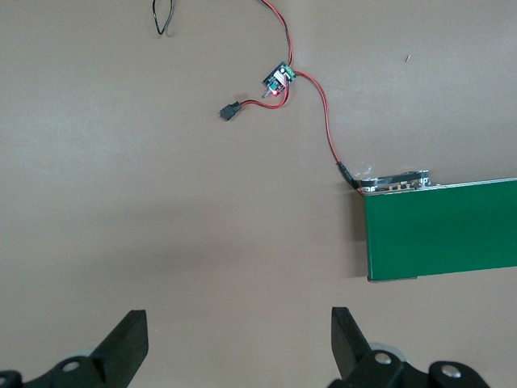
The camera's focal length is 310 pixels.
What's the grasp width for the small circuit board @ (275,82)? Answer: My estimate is 3.6 centimetres.
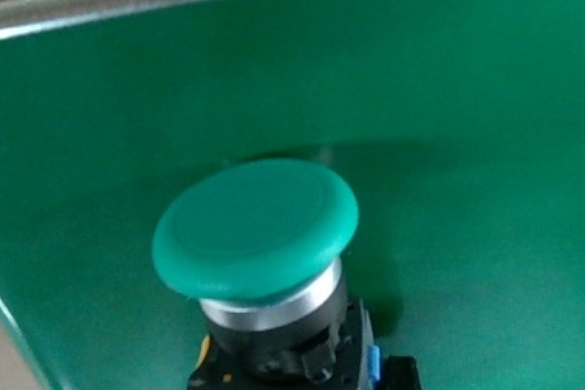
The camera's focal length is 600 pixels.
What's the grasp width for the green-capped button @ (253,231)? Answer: My estimate is 3.9 centimetres.
